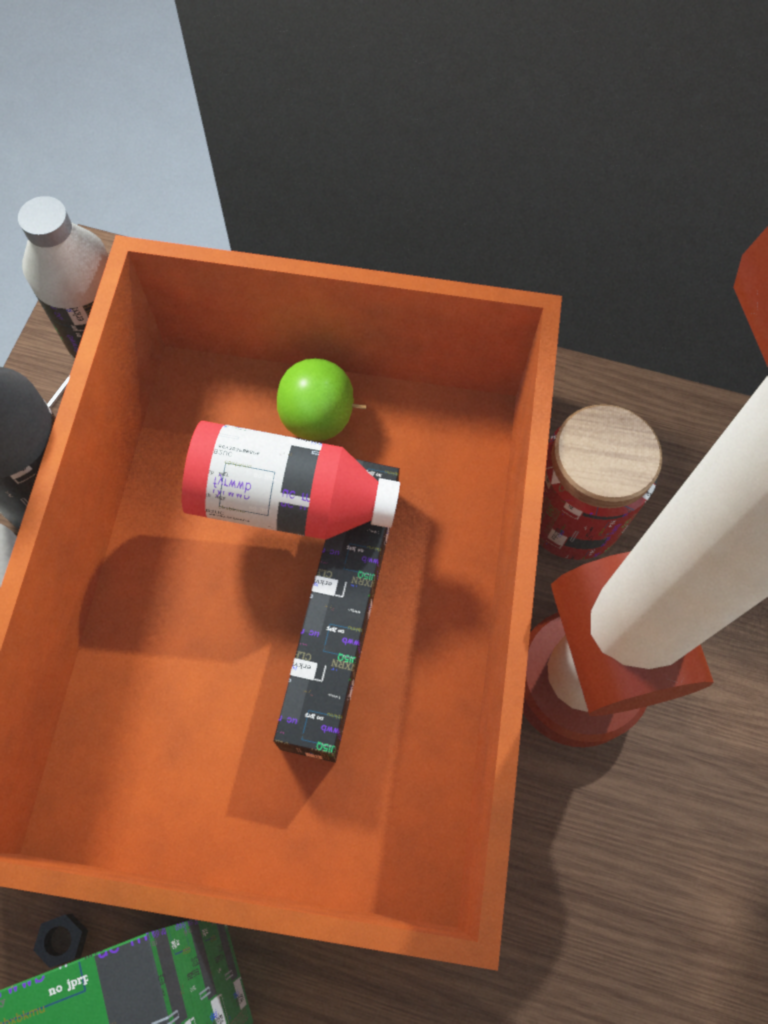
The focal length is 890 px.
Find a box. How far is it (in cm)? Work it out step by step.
Location: (333, 637)
Endpoints: (302, 630), (362, 644)
Size in pixels = √((362 - 302)² + (644 - 630)²) = 62 px
True size ≈ 3.9 cm
Distance = focal length × true size / size in pixels = 890 × 3.9 / 62 = 56.0 cm
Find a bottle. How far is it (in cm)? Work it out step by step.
Location: (281, 483)
Endpoints: (185, 465), (395, 505)
Size in pixels = √((395 - 185)² + (505 - 465)²) = 214 px
True size ≈ 13.2 cm
Distance = focal length × true size / size in pixels = 890 × 13.2 / 214 = 54.9 cm
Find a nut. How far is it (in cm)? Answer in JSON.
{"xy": [46, 937], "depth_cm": 53.8}
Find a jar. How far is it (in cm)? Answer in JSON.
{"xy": [596, 480], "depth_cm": 54.7}
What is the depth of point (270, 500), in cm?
54.7
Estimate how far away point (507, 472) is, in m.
0.666
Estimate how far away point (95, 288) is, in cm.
60.7
